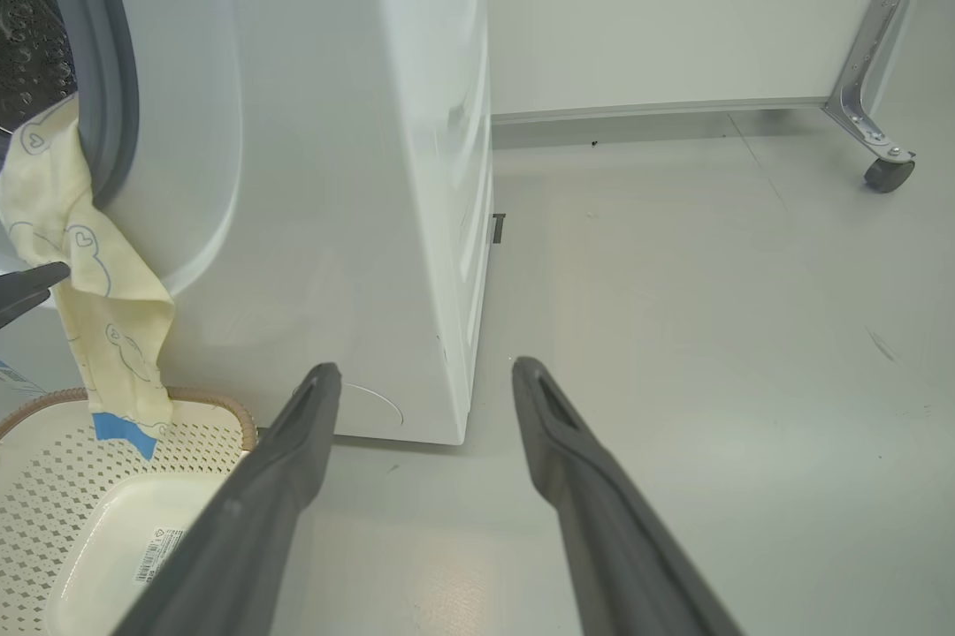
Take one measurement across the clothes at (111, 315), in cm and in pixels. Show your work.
Physical size ≈ 27.4 cm
Endpoints: (24, 125), (165, 431)
Size in the image = √((165 − 24)² + (431 − 125)²) = 337 px
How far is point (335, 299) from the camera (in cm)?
29.7
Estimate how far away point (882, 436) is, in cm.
41.4
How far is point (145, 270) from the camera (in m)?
0.306
